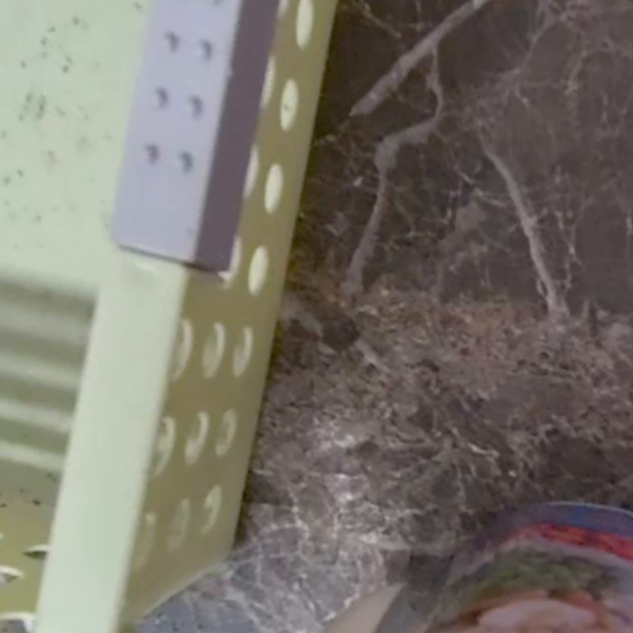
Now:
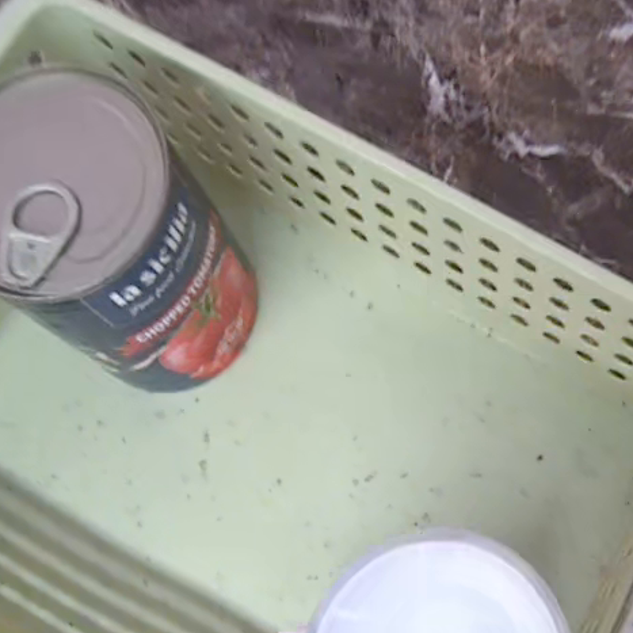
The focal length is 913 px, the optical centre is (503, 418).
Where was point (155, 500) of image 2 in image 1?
out of view
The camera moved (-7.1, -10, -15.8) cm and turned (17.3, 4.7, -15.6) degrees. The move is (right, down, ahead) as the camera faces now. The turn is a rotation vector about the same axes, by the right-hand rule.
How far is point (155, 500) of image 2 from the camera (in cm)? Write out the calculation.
Same point in image 1: out of view, so can't triangulate
Depth by eye ≈ 36.8 cm
